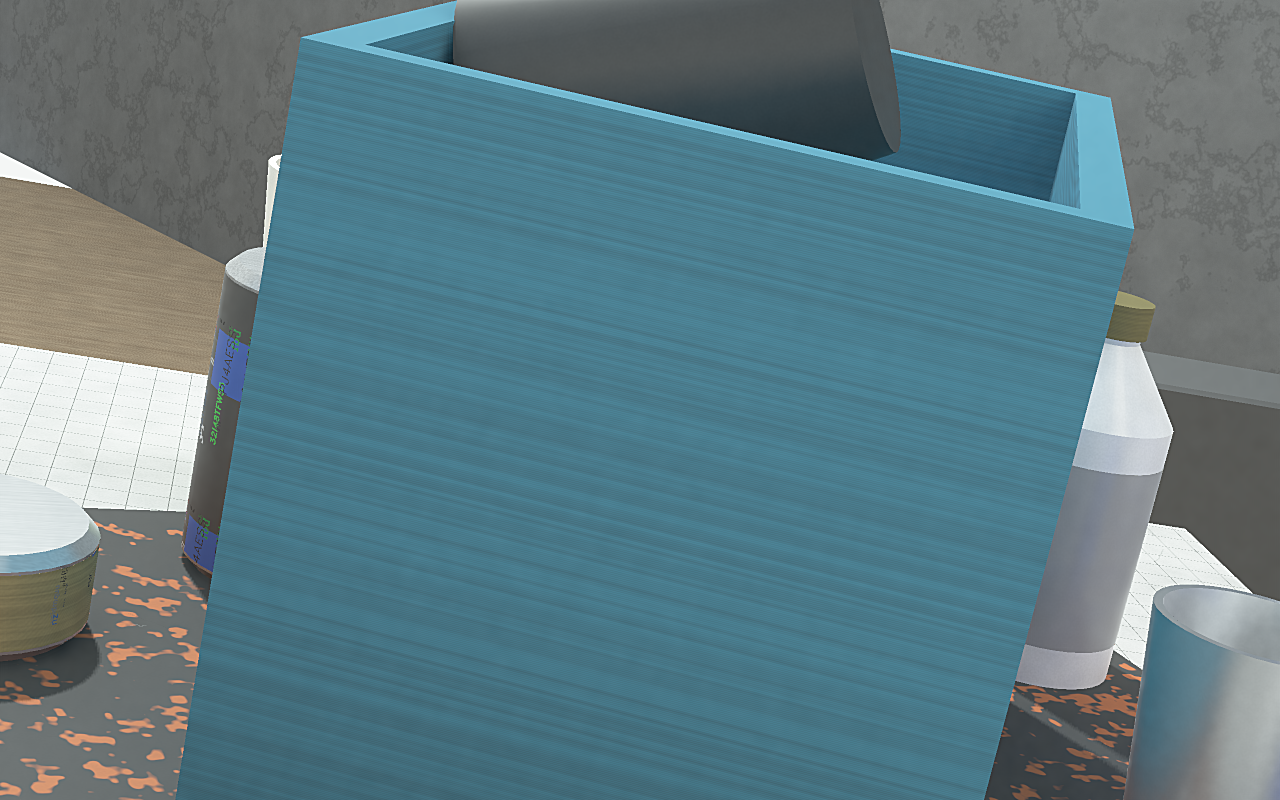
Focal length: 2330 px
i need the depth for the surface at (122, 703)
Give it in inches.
approximately 27.6 inches
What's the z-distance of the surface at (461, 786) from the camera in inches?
approximately 23.2 inches
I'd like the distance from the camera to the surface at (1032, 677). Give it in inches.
approximately 34.5 inches
